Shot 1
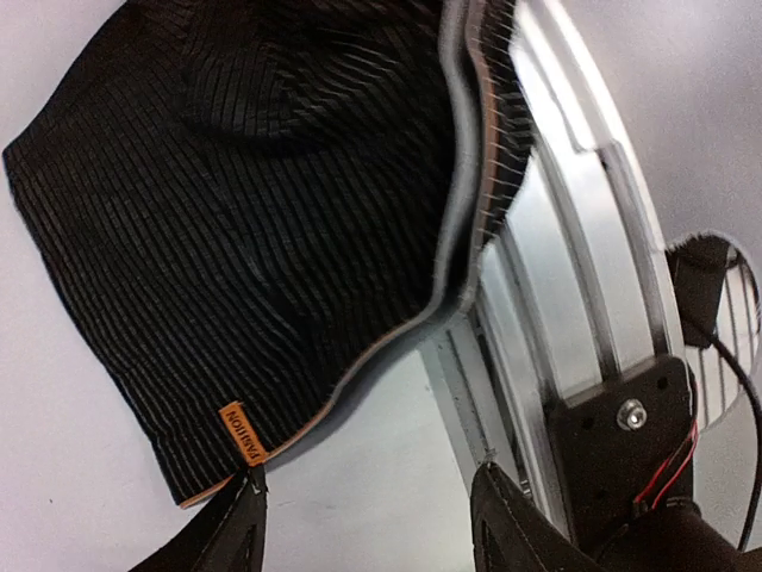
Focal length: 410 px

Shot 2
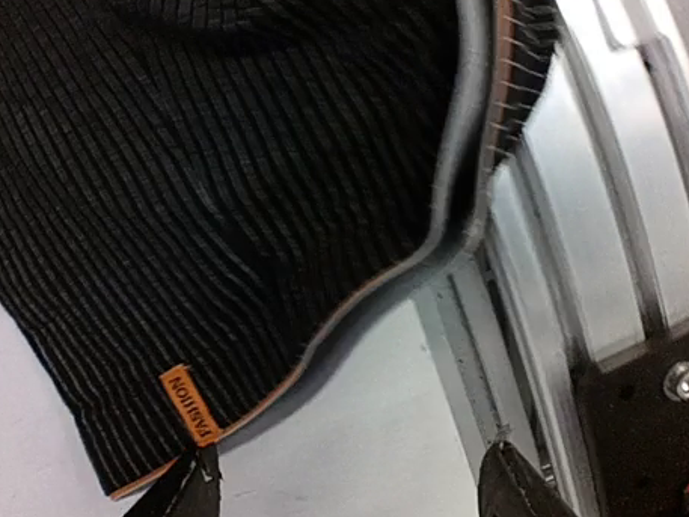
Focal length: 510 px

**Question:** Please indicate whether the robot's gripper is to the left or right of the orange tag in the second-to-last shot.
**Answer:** right

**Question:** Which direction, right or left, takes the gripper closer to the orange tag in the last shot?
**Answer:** left

